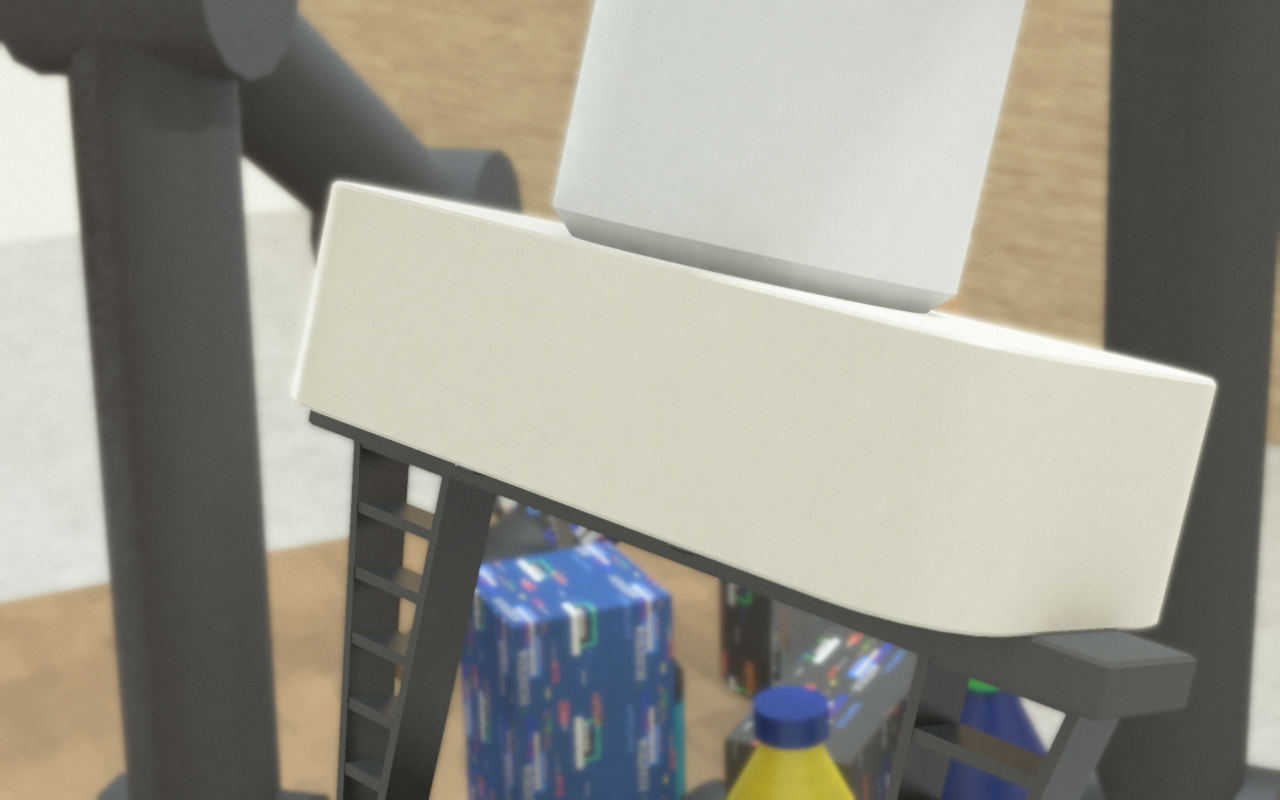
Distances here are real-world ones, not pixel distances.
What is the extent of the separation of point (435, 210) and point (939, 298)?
0.195 feet

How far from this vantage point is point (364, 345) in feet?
0.78

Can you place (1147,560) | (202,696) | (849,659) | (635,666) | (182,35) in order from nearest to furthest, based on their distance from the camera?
(1147,560) < (182,35) < (202,696) < (635,666) < (849,659)

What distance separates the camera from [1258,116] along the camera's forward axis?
0.56 metres

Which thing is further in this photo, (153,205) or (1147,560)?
(153,205)

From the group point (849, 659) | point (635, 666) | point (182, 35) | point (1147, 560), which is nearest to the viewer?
point (1147, 560)

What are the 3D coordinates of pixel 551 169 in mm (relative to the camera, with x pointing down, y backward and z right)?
(-573, -4899, -220)

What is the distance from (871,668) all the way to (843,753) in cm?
8.4

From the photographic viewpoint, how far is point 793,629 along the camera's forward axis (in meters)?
1.04

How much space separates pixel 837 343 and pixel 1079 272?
3596 mm

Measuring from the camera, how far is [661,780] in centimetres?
87.7

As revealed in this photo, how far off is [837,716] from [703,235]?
2.213 ft

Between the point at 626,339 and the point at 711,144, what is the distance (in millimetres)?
23

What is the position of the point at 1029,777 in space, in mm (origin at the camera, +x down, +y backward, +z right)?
(39, -203, 40)

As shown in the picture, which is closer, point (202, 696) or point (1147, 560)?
point (1147, 560)

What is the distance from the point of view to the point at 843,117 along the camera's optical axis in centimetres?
21.0

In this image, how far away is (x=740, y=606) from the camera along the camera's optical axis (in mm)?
1187

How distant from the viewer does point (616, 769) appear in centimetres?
86.5

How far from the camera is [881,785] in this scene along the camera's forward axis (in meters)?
0.87

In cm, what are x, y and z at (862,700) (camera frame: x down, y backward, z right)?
(13.4, -87.7, 9.9)

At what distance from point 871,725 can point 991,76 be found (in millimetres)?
661

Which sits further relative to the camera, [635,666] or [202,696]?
[635,666]

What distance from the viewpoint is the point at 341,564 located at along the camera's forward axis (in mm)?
1432
